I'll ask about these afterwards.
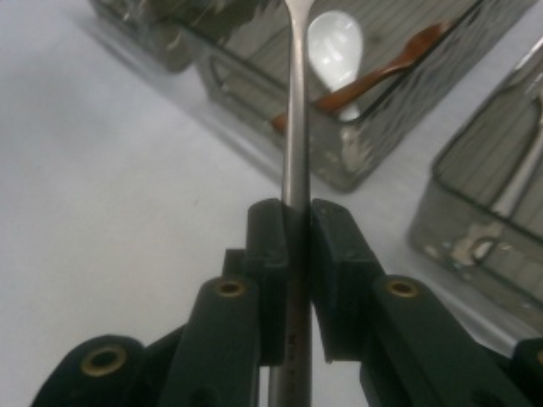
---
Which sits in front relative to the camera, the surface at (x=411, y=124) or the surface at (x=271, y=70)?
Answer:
The surface at (x=411, y=124)
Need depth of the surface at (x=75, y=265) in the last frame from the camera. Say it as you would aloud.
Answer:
Twenty-five centimetres
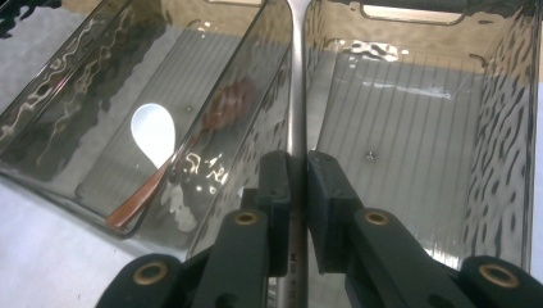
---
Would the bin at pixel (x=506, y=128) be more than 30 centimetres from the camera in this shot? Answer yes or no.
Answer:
No
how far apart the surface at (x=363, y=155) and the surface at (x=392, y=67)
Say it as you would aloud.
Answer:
Ten centimetres
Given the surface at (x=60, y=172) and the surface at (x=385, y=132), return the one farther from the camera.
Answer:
The surface at (x=60, y=172)
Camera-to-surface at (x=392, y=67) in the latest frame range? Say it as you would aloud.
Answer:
Twenty-seven centimetres
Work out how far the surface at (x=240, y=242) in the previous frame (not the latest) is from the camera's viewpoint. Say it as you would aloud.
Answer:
Twenty-four centimetres
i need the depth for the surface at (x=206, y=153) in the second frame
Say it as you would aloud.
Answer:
Twenty-two centimetres
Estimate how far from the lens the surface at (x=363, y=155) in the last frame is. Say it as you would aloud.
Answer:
Twenty-four centimetres
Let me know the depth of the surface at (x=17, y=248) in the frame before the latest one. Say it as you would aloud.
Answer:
Twenty-seven centimetres
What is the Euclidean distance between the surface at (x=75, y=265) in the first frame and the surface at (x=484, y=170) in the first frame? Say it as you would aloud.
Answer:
Twenty-eight centimetres
